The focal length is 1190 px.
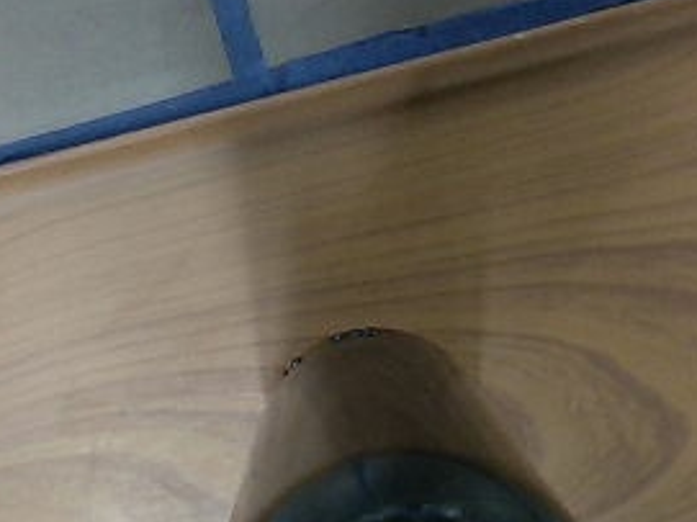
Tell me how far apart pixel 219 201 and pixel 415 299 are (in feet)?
0.21

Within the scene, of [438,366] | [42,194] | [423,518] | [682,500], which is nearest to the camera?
[423,518]

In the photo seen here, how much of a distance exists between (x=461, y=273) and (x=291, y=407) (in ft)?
0.29

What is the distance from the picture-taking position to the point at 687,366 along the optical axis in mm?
371

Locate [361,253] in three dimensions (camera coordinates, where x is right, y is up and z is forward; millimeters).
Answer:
(4, 2, 361)

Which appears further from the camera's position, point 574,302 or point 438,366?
point 574,302

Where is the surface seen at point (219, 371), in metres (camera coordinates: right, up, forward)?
(-0.039, -0.034, 0.363)

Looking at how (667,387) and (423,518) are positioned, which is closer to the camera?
(423,518)

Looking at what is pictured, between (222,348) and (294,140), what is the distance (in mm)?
66

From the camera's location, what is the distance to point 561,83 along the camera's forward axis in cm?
35.7

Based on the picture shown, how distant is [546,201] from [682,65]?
55 mm

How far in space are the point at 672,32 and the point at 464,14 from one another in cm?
6.1

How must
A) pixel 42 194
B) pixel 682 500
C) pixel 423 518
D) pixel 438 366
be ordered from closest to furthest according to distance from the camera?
pixel 423 518
pixel 438 366
pixel 42 194
pixel 682 500

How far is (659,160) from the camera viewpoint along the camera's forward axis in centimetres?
36.2

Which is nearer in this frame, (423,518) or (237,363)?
(423,518)

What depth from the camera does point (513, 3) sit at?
0.35 meters

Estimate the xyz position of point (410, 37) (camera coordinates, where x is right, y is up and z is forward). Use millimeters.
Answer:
(18, 64, 354)

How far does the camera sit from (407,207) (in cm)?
36.0

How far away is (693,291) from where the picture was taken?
1.207ft

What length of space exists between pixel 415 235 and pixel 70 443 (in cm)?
12.3

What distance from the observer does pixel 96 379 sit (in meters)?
0.36

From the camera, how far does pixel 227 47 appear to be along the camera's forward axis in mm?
352

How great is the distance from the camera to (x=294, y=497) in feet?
0.69
